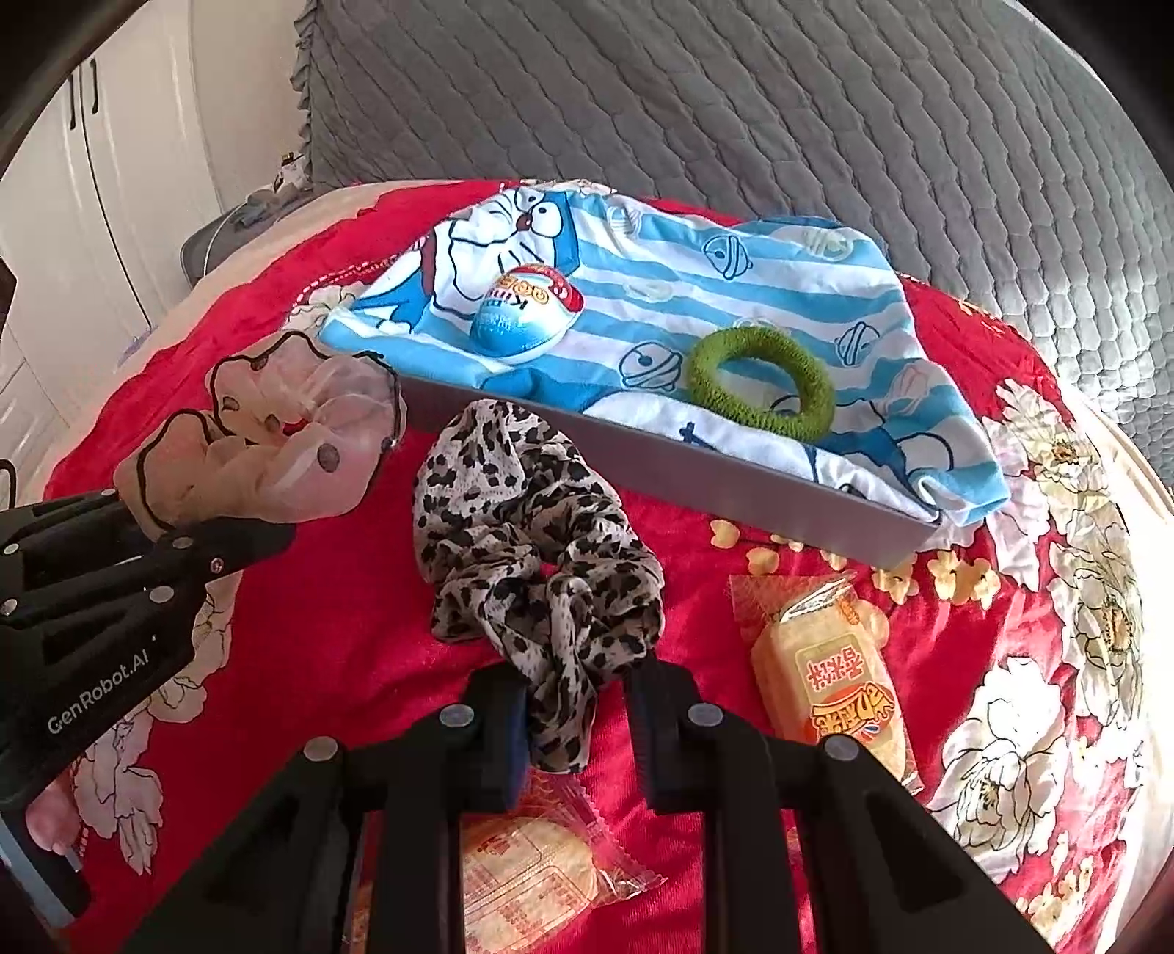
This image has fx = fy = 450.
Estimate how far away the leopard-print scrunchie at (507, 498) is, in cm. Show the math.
Actual span ≈ 5.6 cm
Opposite edges: (455, 641), (622, 511)
Span in pixels = √((622 − 455)² + (641 − 511)²) = 212 px
Distance from the camera = focal length × actual span / span in pixels = 450 × 5.6 / 212 = 11.9 cm
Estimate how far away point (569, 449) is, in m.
0.138
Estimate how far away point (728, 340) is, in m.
0.215
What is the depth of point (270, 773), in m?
0.118
